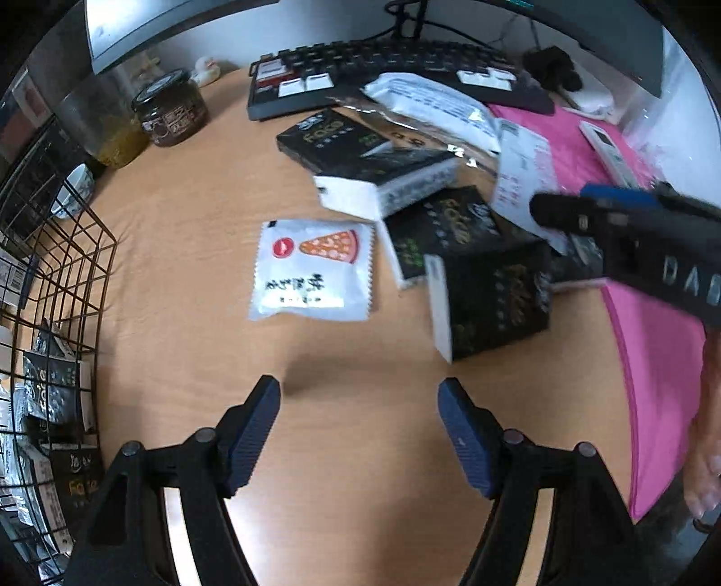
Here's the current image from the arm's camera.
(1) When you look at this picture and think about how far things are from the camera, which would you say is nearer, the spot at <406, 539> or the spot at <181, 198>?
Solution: The spot at <406, 539>
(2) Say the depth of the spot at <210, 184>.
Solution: Approx. 0.170 m
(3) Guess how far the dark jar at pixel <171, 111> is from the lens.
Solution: Approx. 0.158 m
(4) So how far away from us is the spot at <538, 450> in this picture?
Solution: Approx. 0.061 m
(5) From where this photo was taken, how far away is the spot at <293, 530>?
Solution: Approx. 0.105 m
